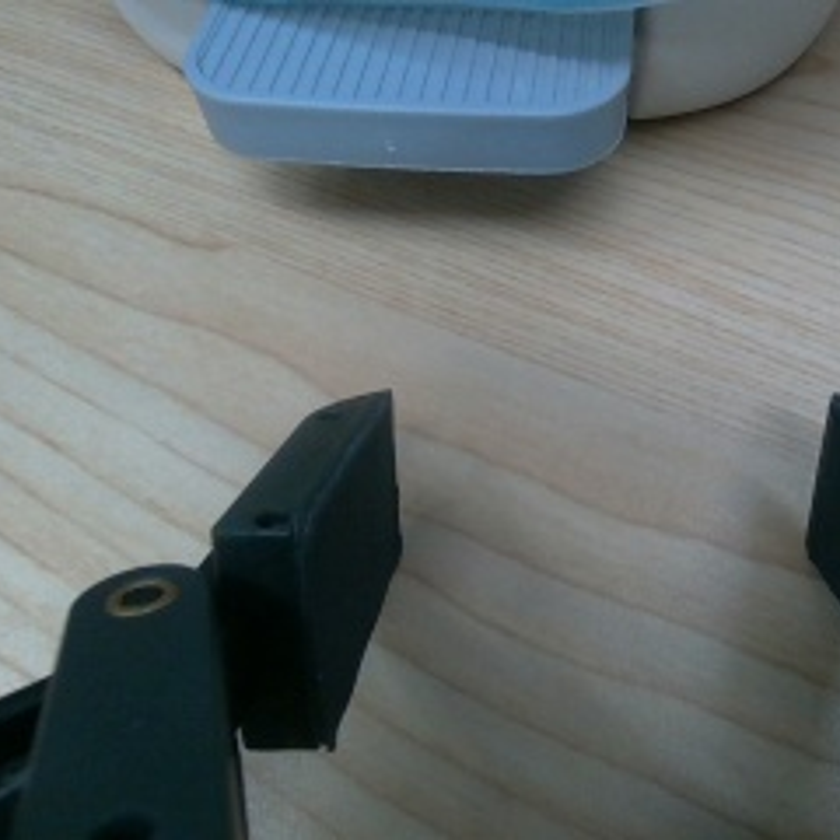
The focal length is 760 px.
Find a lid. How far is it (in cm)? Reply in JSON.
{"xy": [453, 89], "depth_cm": 10.8}
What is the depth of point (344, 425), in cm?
8.5
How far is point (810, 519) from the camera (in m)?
0.108
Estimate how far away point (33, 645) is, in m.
0.103
